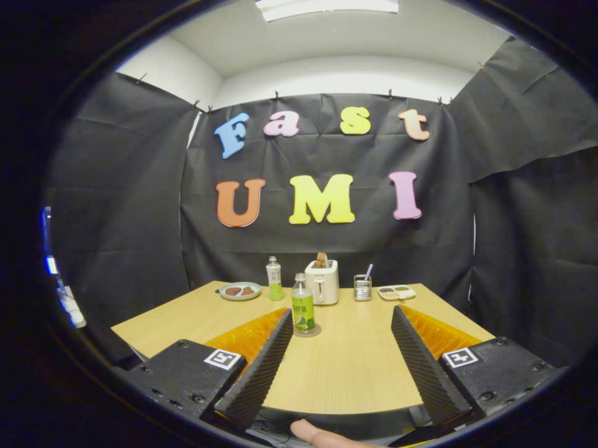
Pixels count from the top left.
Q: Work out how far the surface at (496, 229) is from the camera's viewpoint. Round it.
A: 62 cm
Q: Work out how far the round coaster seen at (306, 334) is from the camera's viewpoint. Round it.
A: 49 cm
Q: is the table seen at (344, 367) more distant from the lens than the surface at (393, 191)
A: no
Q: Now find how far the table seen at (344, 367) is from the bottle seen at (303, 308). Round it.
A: 23 cm
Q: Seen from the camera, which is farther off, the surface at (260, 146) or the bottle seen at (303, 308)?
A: the surface at (260, 146)
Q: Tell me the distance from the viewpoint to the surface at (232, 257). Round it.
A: 111 cm
